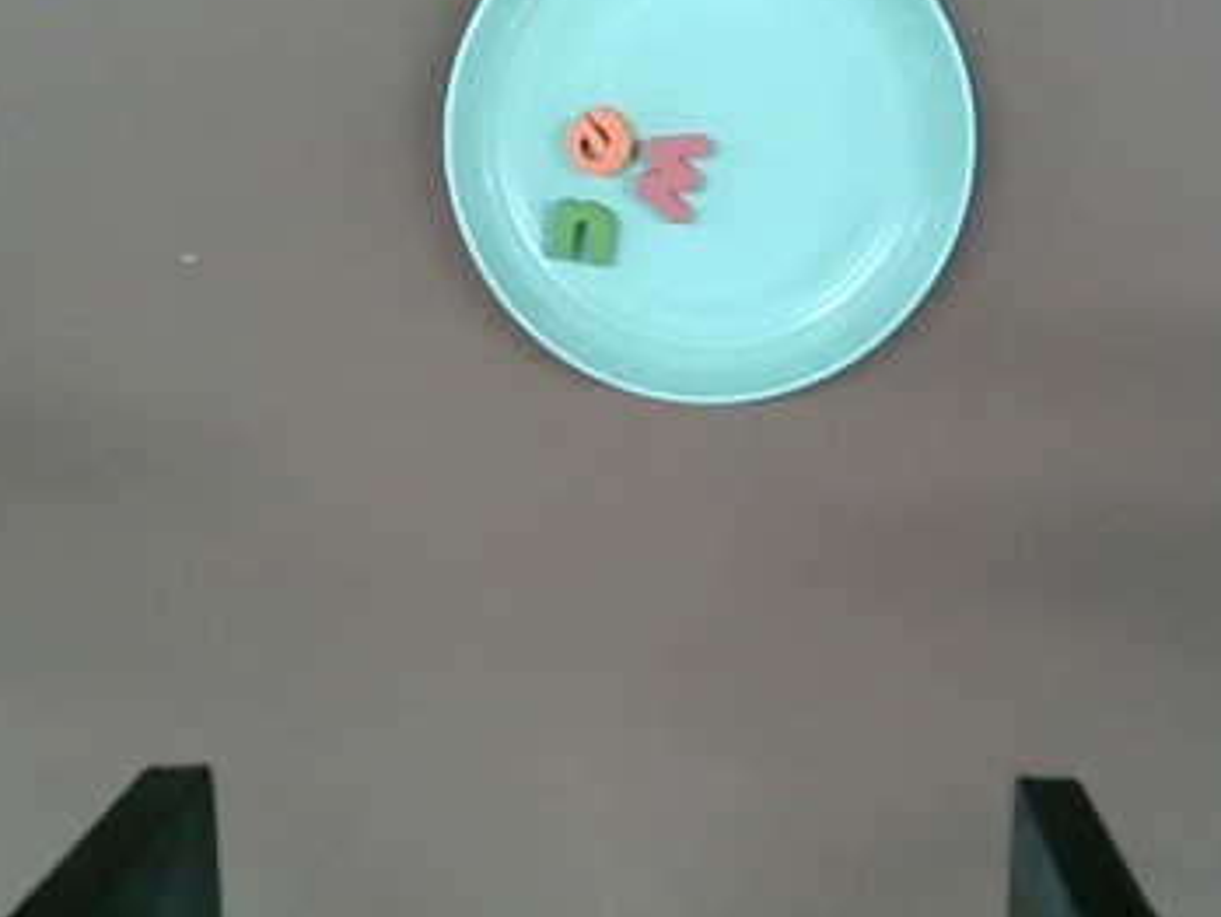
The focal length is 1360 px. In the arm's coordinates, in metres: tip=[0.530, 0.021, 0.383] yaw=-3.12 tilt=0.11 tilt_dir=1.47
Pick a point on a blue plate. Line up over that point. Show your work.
Blue plate: pixel (725, 8)
Where the gripper would land: (690, 253)
Offset right in the picture ≈ 0.015 m
Offset up in the picture ≈ 0.094 m
Picture right, in the arm's axes = (cos(yaw), sin(yaw)) = (cos(-3.12), sin(-3.12)) = (-1.000, -0.022)
Picture up, in the arm's axes = (-sin(yaw), cos(yaw)) = (0.022, -1.000)
Move = offset right × picture right + offset up × picture up = 0.015 × (-1.000, -0.022) + 0.094 × (0.022, -1.000) = (-0.013, -0.094) m
Goal = tip + move = (0.530, 0.021) + (-0.013, -0.094) = (0.517, -0.073) m
Length of the move = √((-0.013)² + (-0.094)²) = 0.095 m
Already lined up (within 0.02 m)? 0.095 ≥ 0.02, so no
